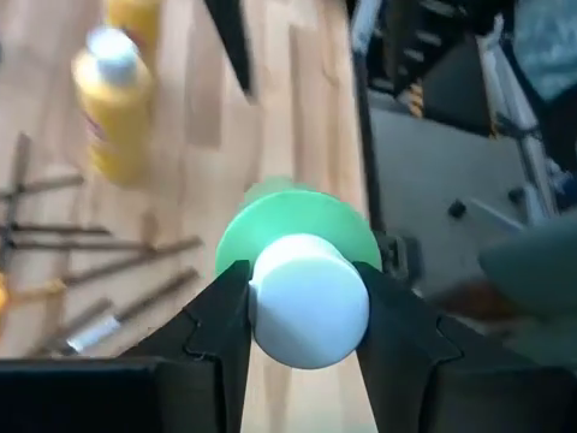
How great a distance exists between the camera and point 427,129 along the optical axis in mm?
1838

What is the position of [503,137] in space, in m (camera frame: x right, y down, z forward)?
(1.077, -0.397, 2.020)

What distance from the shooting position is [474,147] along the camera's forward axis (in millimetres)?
1913

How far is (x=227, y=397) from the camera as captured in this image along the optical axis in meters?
0.074

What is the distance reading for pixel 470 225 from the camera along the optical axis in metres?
1.717

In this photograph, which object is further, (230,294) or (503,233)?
(503,233)

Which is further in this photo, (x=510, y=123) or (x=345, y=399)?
(x=510, y=123)

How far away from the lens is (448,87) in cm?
195.7

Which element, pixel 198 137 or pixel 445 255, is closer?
pixel 198 137

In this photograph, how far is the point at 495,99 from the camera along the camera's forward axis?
2.080 metres

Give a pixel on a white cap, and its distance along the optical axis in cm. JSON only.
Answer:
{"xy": [307, 300], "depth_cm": 8.4}

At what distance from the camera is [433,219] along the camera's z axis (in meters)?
1.653

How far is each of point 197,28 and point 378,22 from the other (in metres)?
0.333

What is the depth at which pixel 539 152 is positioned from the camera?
1951 millimetres

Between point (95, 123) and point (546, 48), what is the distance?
7.471 ft

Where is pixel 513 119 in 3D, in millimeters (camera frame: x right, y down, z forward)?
(1147, -494, 2049)

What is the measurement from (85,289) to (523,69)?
2.346 metres

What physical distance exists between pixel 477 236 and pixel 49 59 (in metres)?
1.709
